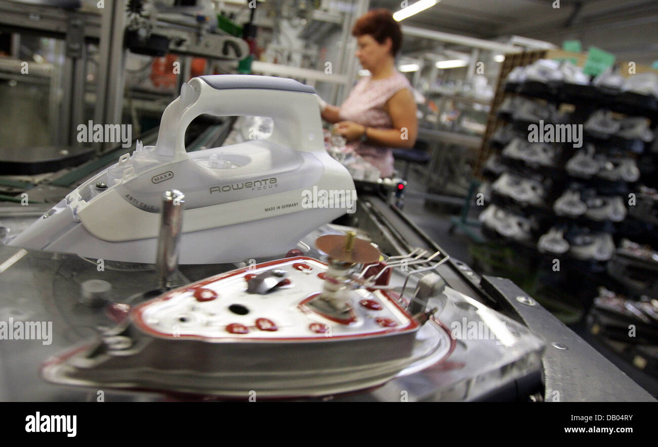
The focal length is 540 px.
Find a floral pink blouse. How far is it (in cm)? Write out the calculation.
Location: (373, 115)
Edge pixels: (374, 79), (381, 175)
Apparent span = sqrt((381 - 374)**2 + (175 - 79)**2) = 96 px
Real span ~ 47.6 cm
Depth = focal length * real span / apparent span = 540 * 47.6 / 96 = 267.8 cm
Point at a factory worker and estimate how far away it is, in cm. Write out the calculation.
Location: (376, 96)
Edge pixels: (377, 9), (381, 176)
Apparent span = sqrt((381 - 377)**2 + (176 - 9)**2) = 167 px
Real span ~ 82.7 cm
Depth = focal length * real span / apparent span = 540 * 82.7 / 167 = 267.4 cm
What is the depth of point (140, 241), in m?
1.157
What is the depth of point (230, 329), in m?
0.873
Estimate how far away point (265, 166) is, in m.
1.294
